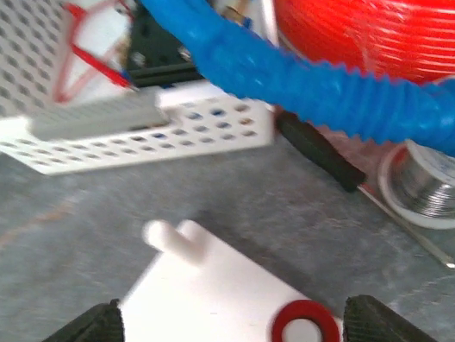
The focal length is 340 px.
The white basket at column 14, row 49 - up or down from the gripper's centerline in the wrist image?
up
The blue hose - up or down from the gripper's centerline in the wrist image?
up
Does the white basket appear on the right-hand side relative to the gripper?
No.
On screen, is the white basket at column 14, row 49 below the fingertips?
No.
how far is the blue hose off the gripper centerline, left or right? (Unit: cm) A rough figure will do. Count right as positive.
8
